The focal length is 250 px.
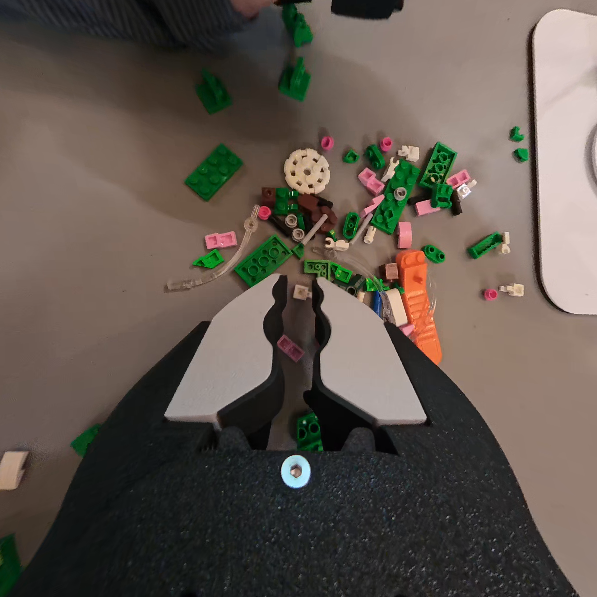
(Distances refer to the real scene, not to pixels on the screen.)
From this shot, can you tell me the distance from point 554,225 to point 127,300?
282 millimetres

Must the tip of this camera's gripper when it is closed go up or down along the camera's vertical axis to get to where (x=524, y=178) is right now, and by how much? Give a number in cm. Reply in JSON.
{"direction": "up", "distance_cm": 7.6}

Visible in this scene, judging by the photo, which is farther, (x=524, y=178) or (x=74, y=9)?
(x=524, y=178)

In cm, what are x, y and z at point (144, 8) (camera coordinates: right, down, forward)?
(-7.7, -14.5, 12.5)

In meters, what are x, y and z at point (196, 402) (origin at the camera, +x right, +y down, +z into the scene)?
(-0.027, 0.027, 0.066)

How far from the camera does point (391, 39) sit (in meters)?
0.17

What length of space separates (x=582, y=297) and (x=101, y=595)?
272mm

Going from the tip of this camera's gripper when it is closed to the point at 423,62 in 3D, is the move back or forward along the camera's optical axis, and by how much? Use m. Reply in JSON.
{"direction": "forward", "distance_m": 0.029}

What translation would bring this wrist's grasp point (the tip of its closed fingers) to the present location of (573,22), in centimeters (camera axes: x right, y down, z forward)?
(20.5, -19.6, 4.4)

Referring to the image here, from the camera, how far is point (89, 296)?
135mm

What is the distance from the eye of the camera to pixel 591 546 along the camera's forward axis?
172 mm

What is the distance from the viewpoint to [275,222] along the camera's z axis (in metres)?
0.15

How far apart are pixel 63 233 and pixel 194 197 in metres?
0.07

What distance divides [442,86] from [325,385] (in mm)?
219

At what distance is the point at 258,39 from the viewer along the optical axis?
156 millimetres

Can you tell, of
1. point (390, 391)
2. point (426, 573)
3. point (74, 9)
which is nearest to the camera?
point (426, 573)

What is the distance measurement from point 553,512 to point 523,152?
24.7 cm

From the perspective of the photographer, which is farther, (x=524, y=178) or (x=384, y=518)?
(x=524, y=178)

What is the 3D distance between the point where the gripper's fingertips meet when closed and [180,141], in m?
0.11

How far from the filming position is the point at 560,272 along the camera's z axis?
17.5 centimetres

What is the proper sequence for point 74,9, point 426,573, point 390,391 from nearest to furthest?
point 426,573 < point 390,391 < point 74,9

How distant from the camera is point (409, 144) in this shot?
168 millimetres

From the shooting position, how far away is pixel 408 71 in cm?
17.0

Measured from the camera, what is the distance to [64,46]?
139 mm

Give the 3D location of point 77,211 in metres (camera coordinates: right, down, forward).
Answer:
(-0.120, -0.047, 0.137)

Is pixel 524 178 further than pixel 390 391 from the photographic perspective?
Yes

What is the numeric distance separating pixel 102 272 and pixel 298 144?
0.14 meters
